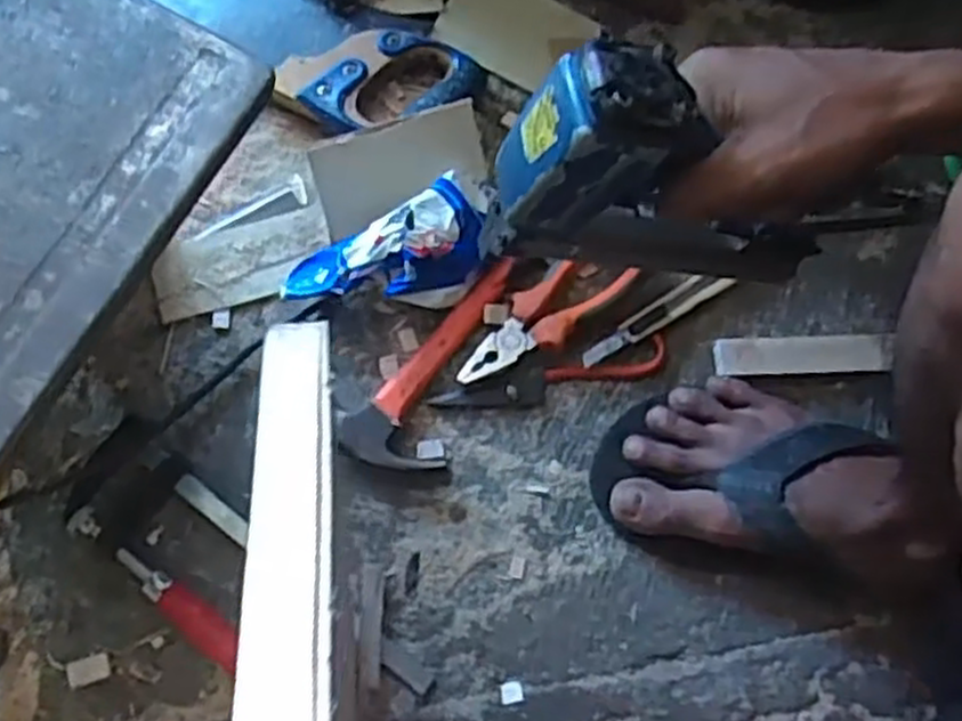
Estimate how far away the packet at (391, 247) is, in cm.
61.7
